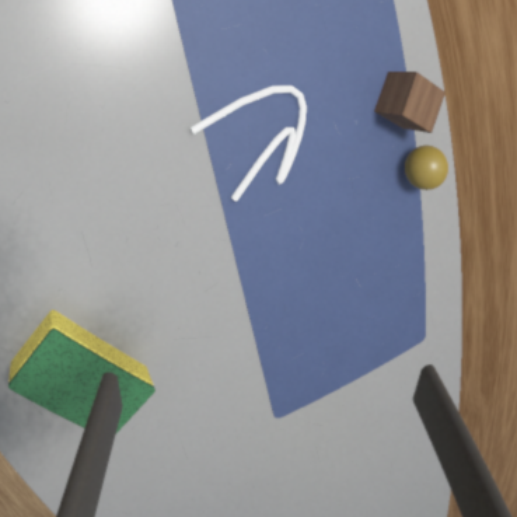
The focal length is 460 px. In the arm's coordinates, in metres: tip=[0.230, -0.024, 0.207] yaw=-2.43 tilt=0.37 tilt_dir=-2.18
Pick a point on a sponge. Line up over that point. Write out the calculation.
Sponge: pixel (74, 371)
Spot straight below the gripper: (118, 178)
Gap right in the picture ≈ -0.050 m
Gap up in the picture ≈ -0.136 m
Picture right, in the arm's axes = (cos(yaw), sin(yaw)) = (cos(-2.43), sin(-2.43)) = (-0.757, -0.653)
Picture up, in the arm's axes = (-sin(yaw), cos(yaw)) = (0.653, -0.757)
Move = gap right × picture right + gap up × picture up = -0.050 × (-0.757, -0.653) + (-0.136) × (0.653, -0.757) = (-0.051, 0.136) m
Target = tip + move = (0.230, -0.024) + (-0.051, 0.136) = (0.179, 0.112) m
Distance to move = √((-0.051)² + 0.136²) = 0.145 m
Lined up to begin with (within 0.02 m)? 0.145 ≥ 0.02, so no
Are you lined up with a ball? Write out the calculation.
Ball: pixel (426, 167)
Spot straight below the gripper: (118, 178)
Gap right in the picture ≈ 0.264 m
Gap up in the picture ≈ -0.002 m
Picture right, in the arm's axes = (cos(yaw), sin(yaw)) = (cos(-2.43), sin(-2.43)) = (-0.757, -0.653)
Picture up, in the arm's axes = (-sin(yaw), cos(yaw)) = (0.653, -0.757)
Move = gap right × picture right + gap up × picture up = 0.264 × (-0.757, -0.653) + (-0.002) × (0.653, -0.757) = (-0.201, -0.171) m
Target = tip + move = (0.230, -0.024) + (-0.201, -0.171) = (0.029, -0.195) m
Distance to move = √((-0.201)² + (-0.171)²) = 0.264 m
Lined up (within 0.02 m)? 0.264 ≥ 0.02, so no
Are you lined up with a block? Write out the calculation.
Block: pixel (409, 101)
Spot straight below the gripper: (118, 178)
Gap right in the picture ≈ 0.234 m
Gap up in the picture ≈ 0.057 m
Picture right, in the arm's axes = (cos(yaw), sin(yaw)) = (cos(-2.43), sin(-2.43)) = (-0.757, -0.653)
Picture up, in the arm's axes = (-sin(yaw), cos(yaw)) = (0.653, -0.757)
Move = gap right × picture right + gap up × picture up = 0.234 × (-0.757, -0.653) + 0.057 × (0.653, -0.757) = (-0.140, -0.196) m
Target = tip + move = (0.230, -0.024) + (-0.140, -0.196) = (0.090, -0.220) m
Distance to move = √((-0.140)² + (-0.196)²) = 0.241 m
Lined up (within 0.02 m)? 0.241 ≥ 0.02, so no
